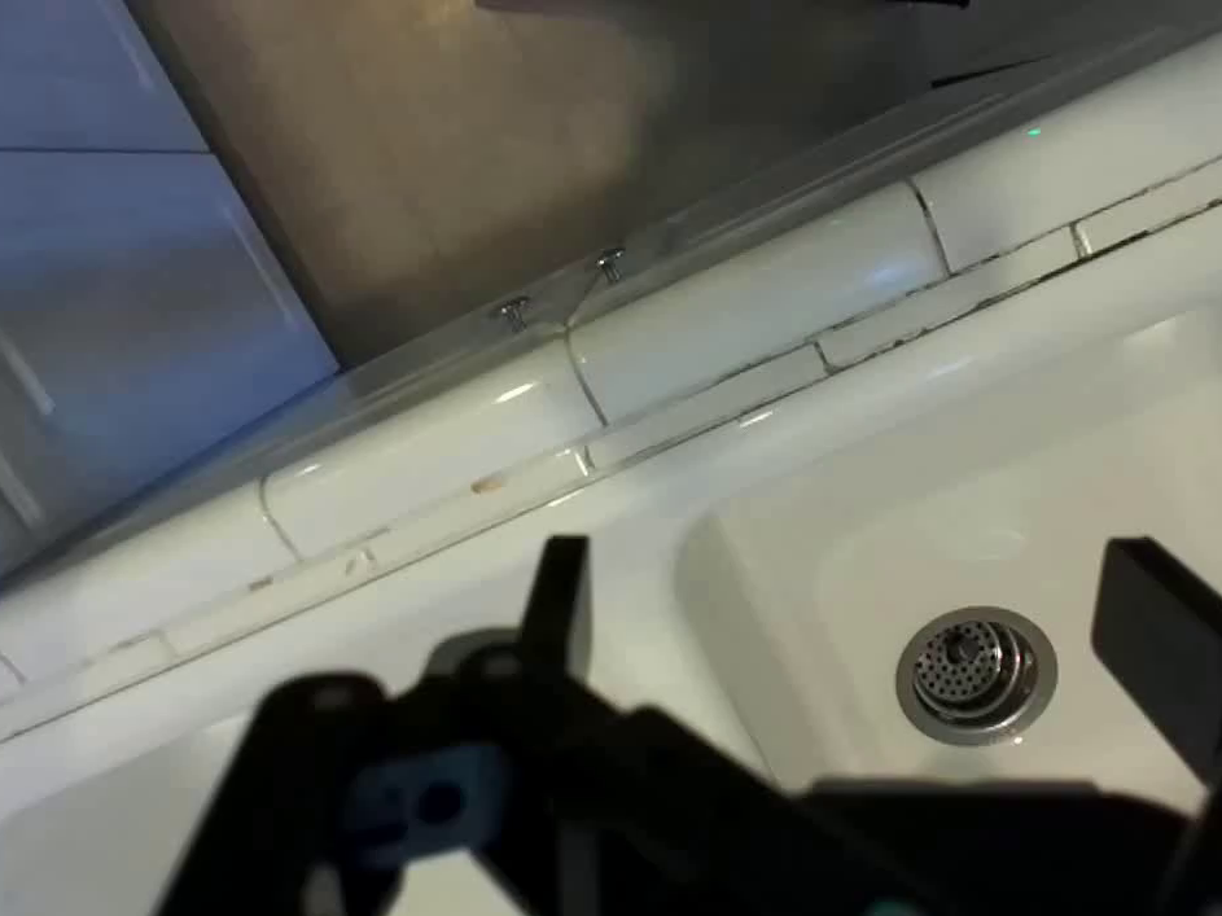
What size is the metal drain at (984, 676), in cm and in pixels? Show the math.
True size ~ 11.3 cm
Edges: (897, 676), (1056, 676)
Apparent size = 1056 - 897 = 159 px
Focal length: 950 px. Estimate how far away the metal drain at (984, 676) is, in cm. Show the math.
Distance = focal length * true size / apparent size = 950 * 11.3 / 159 = 67.5 cm
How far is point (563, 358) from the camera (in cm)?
38.1
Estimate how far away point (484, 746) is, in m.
0.110
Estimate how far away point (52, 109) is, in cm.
73.3
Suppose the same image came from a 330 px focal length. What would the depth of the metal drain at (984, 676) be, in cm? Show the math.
Distance = focal length * true size / apparent size = 330 * 11.3 / 159 = 23.5 cm
